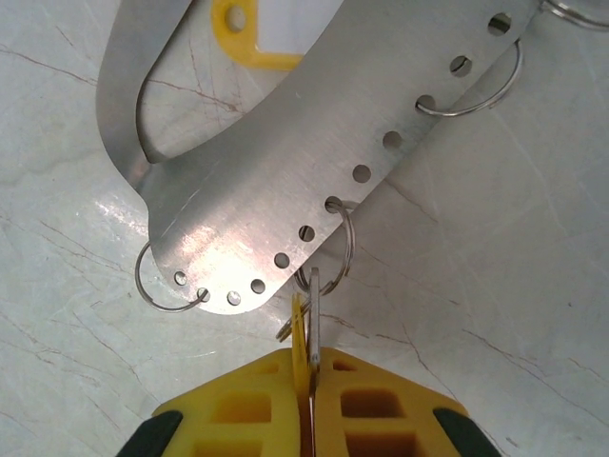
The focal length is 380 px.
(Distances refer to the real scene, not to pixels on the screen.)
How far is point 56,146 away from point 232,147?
0.06m

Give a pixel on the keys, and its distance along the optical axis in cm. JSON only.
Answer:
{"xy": [315, 333], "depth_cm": 8.0}

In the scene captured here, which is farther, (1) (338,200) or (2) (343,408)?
(1) (338,200)

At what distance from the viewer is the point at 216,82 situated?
9.9cm

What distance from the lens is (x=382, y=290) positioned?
0.345 feet

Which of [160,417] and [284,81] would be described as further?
[284,81]

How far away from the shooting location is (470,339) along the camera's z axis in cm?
10.4

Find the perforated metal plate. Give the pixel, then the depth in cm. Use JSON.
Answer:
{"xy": [284, 133], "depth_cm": 9.3}

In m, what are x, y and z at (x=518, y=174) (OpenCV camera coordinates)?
(0.054, -0.014, 0.091)

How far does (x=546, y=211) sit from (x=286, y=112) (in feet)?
0.23

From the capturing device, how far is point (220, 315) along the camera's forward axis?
11.7cm

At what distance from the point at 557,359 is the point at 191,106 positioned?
121mm

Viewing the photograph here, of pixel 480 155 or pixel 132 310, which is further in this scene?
pixel 132 310

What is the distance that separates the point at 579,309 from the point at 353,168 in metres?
0.07

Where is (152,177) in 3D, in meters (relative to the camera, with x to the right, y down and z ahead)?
(-0.043, -0.015, 0.109)

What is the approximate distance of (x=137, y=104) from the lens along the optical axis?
10.5cm

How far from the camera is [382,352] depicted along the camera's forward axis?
0.11 m

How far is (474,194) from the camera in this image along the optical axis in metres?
0.09

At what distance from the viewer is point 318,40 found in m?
0.09
